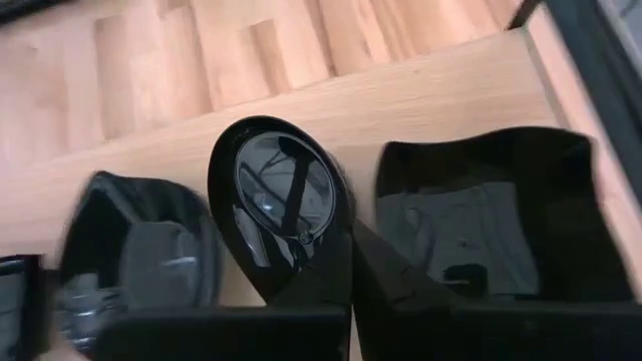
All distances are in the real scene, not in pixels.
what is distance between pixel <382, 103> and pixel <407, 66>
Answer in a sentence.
The 3D distance between pixel <382, 103> and pixel <407, 66> comes to 2.7 cm.
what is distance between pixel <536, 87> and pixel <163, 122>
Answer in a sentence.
The 3D distance between pixel <536, 87> and pixel <163, 122> comes to 36.0 cm.
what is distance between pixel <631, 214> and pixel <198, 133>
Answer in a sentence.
The 3D distance between pixel <631, 214> and pixel <198, 133> comes to 22.6 cm.
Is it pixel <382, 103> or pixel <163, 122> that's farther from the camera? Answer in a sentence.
In terms of distance to the camera, between pixel <382, 103> and pixel <163, 122> the larger belongs to pixel <163, 122>.
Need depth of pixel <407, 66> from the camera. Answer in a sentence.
Looking through the camera, pixel <407, 66> is about 18.4 cm away.
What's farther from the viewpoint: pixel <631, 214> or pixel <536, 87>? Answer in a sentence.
Between pixel <631, 214> and pixel <536, 87>, the more distant from the lens is pixel <536, 87>.
